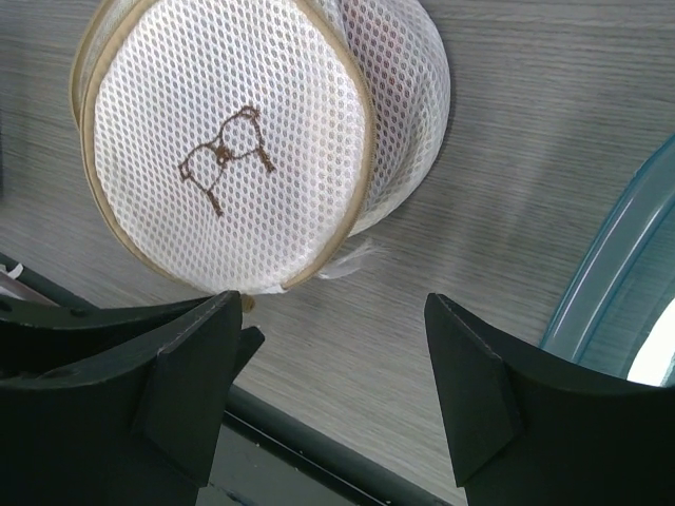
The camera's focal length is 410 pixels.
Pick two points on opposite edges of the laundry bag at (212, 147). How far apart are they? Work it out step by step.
True size ≈ 19.1 cm
Opposite edges: (81, 147), (439, 147)
Size in the image = 439 − 81 = 358 px
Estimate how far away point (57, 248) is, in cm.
41.8
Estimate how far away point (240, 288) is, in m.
0.211
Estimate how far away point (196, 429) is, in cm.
10.4
